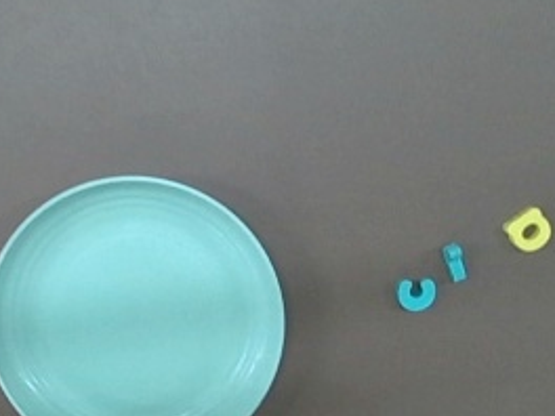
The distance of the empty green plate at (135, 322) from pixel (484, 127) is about 259 mm.
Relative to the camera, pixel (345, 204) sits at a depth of 557 mm.
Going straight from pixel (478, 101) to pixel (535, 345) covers 170 mm.
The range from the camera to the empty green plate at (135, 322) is 544 mm.
